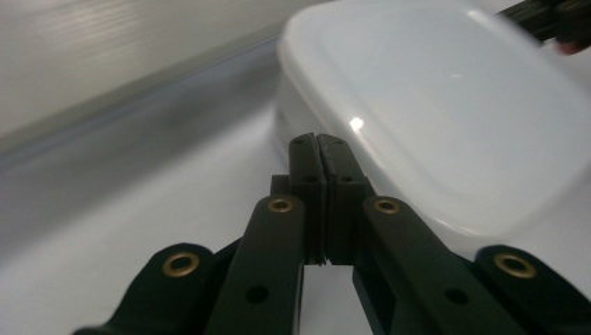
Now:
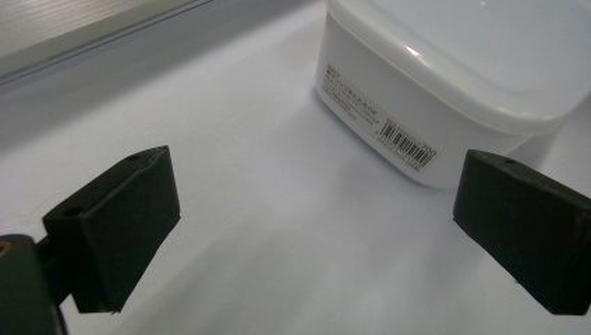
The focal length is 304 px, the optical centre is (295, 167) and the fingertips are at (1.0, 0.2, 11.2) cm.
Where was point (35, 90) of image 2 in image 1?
[58, 159]
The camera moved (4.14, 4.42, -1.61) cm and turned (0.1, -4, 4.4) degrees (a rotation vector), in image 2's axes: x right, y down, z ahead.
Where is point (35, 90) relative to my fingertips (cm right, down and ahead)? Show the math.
Same point in image 1: (58, 159)
Lens distortion: small
Without the rotation = (58, 159) rotated by (-0.1, 4, -4.4) degrees = (90, 176)
Shift in y = 176 - 90 = 86 px
Pixels from centre = 176 - 167 = 9 px
Depth = (focal length * move down - pixels from centre * move ahead) / shift = (304 * 4.42 - 9 * (-1.61)) / 86 = (1343.68 - (-14.49)) / 86 = 1358.17 / 86 = 15.8 cm
Right of the camera ~ -13.7 cm
Down from the camera ~ -4.1 cm
Offset = (right, down, depth) - fingertips = (-13.7, -4.1, 15.8) - (1.0, 0.2, 11.2) = (-14.7, -4.3, 4.6) cm
Would the fingertips close on that exact spot? no
